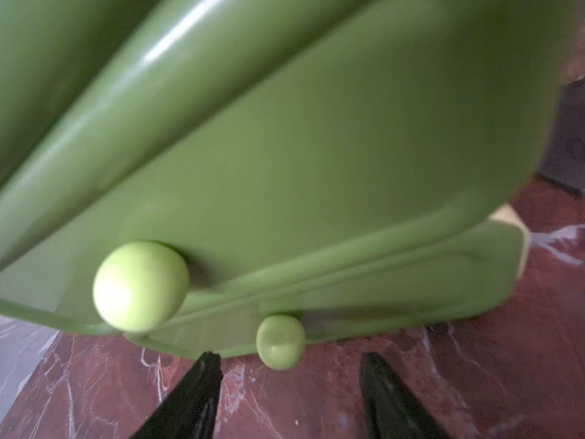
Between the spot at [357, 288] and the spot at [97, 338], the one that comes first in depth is the spot at [357, 288].
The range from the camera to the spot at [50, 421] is ten inches.
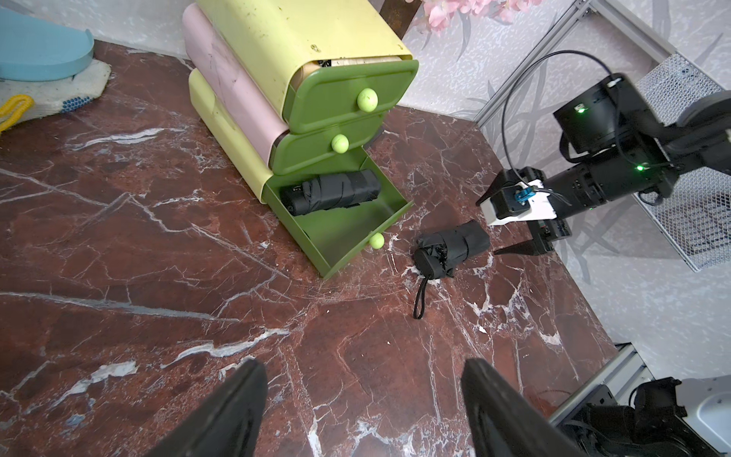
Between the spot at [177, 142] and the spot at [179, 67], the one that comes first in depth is the spot at [177, 142].
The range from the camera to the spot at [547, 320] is twenty-one inches.
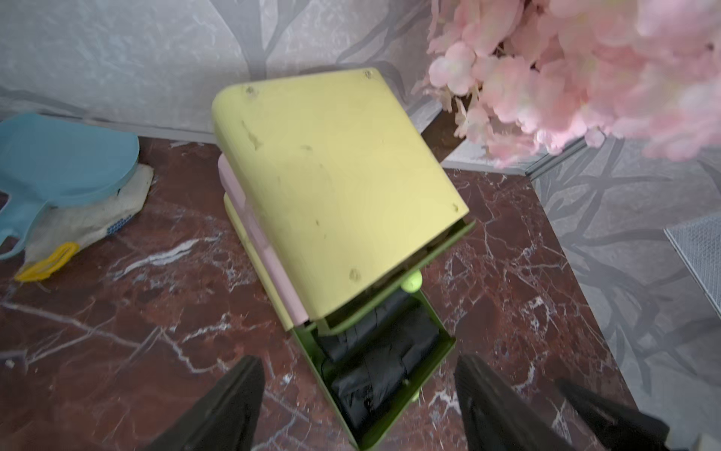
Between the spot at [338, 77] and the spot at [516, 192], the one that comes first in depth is the spot at [338, 77].
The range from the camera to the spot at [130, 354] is twelve inches.
